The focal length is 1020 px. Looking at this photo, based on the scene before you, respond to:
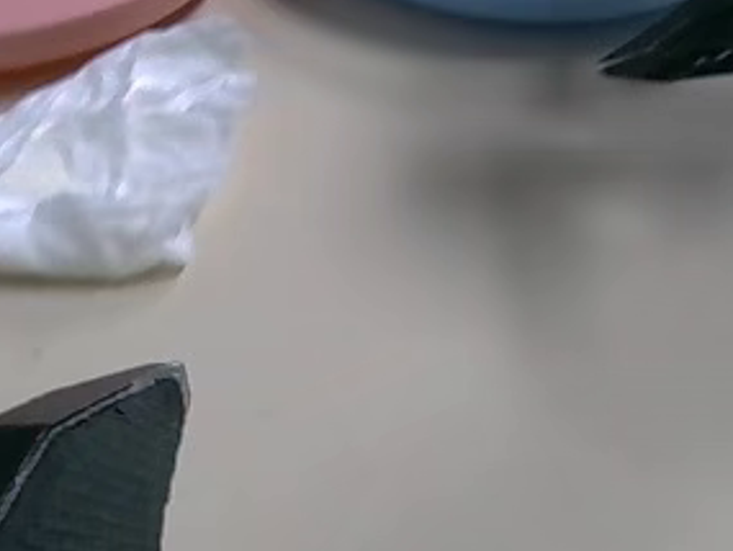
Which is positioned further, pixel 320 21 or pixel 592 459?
pixel 320 21

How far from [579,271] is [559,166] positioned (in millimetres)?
43

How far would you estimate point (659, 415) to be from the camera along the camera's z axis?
0.227 m

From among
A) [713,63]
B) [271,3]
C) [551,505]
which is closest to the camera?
[551,505]

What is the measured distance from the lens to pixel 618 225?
0.272 m

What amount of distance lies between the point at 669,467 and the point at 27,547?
6.83 inches

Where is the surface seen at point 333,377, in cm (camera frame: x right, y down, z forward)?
(-0.7, 2.4, 23.8)

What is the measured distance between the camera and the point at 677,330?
9.62 inches

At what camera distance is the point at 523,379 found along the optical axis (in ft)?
0.772

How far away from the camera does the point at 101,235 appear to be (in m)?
0.258

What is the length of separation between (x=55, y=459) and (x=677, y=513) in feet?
0.537

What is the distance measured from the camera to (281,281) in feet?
0.856

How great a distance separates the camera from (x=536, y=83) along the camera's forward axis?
1.045 ft

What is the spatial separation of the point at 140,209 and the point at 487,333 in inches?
3.63

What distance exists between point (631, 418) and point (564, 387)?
0.056 feet

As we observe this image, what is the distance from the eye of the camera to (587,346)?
24.2cm

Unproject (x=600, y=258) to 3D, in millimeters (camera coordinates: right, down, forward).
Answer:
(61, -4, 262)

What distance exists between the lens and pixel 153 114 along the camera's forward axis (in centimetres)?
28.4

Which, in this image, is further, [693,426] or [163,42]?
[163,42]

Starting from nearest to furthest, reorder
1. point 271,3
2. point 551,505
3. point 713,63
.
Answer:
1. point 551,505
2. point 713,63
3. point 271,3

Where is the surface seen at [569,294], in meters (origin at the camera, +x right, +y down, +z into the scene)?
(0.052, 0.005, 0.254)

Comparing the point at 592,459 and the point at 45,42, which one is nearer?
the point at 592,459
